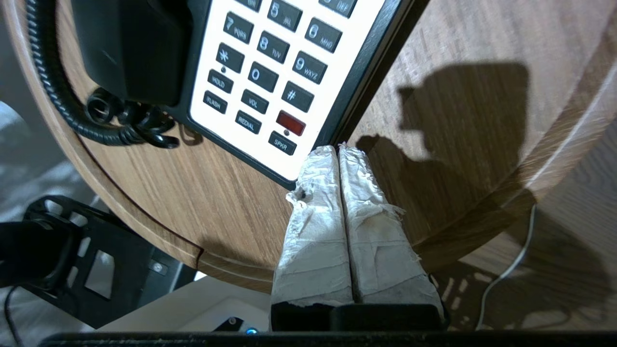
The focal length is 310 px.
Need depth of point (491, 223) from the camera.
About 164 mm from the camera.
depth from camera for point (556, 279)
That's 705 mm.
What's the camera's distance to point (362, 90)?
I'd estimate 145 mm.
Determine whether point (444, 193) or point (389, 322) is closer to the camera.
Point (389, 322), I think.
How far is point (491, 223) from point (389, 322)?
The distance is about 132 mm.
